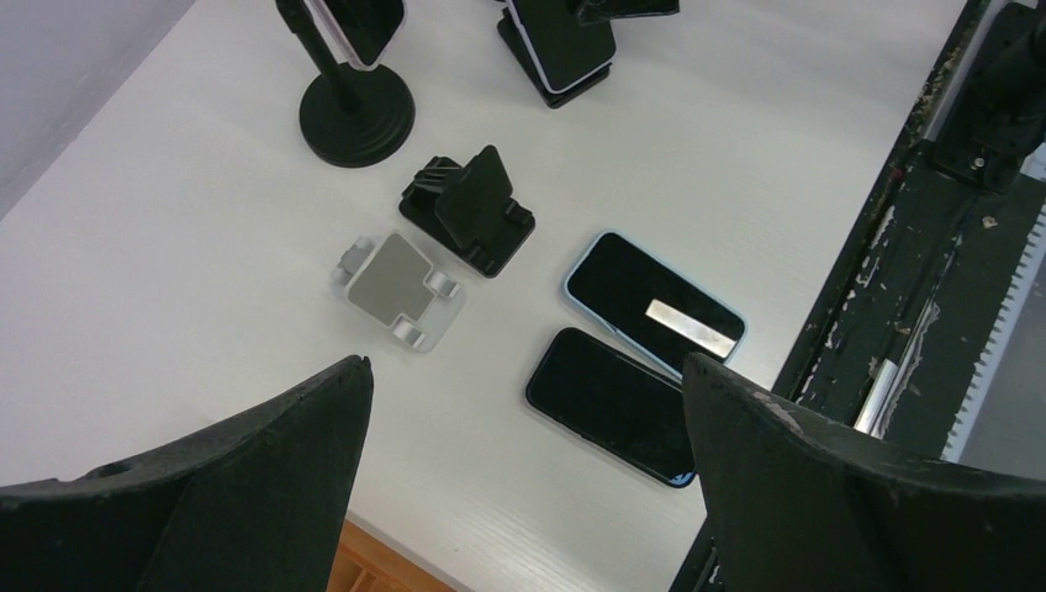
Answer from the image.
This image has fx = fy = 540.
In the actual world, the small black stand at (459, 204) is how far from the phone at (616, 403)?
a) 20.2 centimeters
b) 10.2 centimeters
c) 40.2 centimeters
a)

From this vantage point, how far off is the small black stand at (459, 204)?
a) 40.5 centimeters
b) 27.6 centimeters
a)

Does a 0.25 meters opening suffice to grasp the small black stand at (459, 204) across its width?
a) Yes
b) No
a)

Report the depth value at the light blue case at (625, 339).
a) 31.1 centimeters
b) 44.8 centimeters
b)

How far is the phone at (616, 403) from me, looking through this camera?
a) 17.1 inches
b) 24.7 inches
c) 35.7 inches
a)

